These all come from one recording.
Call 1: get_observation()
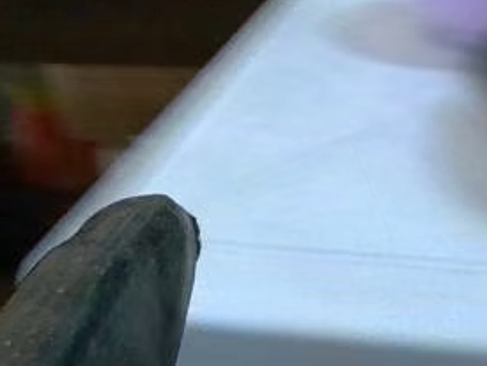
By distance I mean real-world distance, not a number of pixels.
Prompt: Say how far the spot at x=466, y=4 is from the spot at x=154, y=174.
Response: 16.6 centimetres

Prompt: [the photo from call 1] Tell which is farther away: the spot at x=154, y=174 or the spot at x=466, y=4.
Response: the spot at x=466, y=4

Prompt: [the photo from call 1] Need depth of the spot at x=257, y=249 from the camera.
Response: 21.6 centimetres

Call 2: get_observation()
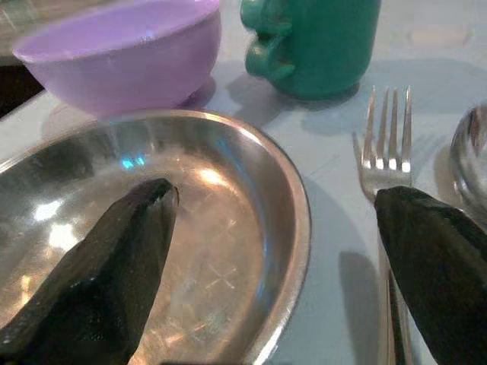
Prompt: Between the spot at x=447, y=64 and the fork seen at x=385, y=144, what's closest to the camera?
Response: the fork seen at x=385, y=144

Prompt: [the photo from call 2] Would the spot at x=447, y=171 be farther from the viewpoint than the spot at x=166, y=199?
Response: yes

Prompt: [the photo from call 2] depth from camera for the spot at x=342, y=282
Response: 11.4 centimetres

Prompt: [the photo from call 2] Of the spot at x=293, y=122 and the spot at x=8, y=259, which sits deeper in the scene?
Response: the spot at x=293, y=122

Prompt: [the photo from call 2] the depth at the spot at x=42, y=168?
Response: 16.1 centimetres

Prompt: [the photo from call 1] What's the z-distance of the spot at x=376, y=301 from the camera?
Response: 18.7 centimetres

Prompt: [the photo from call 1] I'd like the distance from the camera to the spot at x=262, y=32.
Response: 41.3 centimetres

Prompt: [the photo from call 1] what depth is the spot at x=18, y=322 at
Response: 7.0 centimetres

